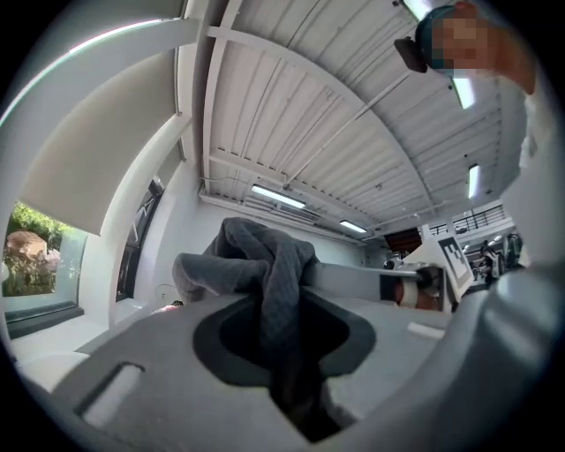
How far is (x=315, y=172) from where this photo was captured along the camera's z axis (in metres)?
2.357

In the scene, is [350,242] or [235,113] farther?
[350,242]

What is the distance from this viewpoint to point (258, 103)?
1288 mm

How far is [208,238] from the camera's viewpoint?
302.0 centimetres

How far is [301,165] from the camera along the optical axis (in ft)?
7.328

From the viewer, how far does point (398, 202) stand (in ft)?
8.985

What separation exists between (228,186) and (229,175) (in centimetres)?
46.5

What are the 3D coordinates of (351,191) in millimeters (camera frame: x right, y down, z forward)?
(1508, -688, 2694)

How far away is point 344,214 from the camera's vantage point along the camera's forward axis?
3693 mm

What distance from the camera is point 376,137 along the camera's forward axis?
1440 millimetres

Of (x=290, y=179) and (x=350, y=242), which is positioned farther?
(x=350, y=242)

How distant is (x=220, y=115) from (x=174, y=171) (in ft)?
3.531

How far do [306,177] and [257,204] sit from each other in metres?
1.483

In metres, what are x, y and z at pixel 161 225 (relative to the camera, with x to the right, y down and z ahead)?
(-1.633, 0.041, 1.429)

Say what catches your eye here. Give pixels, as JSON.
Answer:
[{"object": "cloth", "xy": [269, 274]}]

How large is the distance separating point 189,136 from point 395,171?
331.8cm

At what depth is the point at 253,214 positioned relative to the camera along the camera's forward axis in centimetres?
361.8

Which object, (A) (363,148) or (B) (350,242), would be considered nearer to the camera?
(A) (363,148)
